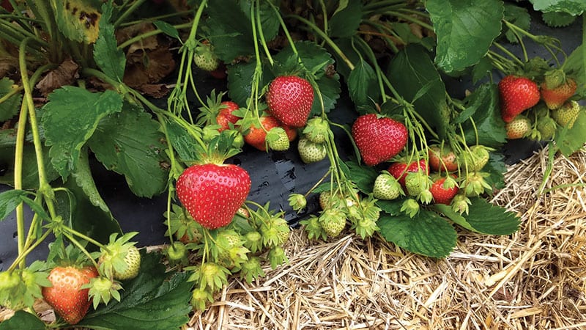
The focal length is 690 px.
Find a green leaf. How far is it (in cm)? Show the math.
Location: (132, 149)
Edges: (112, 114), (158, 193)
Size in the image = √((158 − 112)² + (193 − 114)²) = 91 px
Real size ≈ 5.5 cm
Distance = focal length × real size / size in the image = 690 × 5.5 / 91 = 41.7 cm
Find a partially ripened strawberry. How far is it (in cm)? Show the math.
Location: (213, 192)
Edges: (179, 198), (250, 186)
Size in the image = √((250 − 179)² + (198 − 186)²) = 72 px
Real size ≈ 3.9 cm
Distance = focal length × real size / size in the image = 690 × 3.9 / 72 = 37.4 cm
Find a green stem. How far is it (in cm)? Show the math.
Location: (325, 39)
Edges: (289, 15), (353, 65)
Size in the image = √((353 − 289)² + (65 − 15)²) = 81 px
Real size ≈ 6.0 cm
Distance = focal length × real size / size in the image = 690 × 6.0 / 81 = 51.1 cm
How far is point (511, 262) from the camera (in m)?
0.48
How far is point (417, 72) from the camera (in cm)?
49.6
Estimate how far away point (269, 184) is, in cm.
48.8
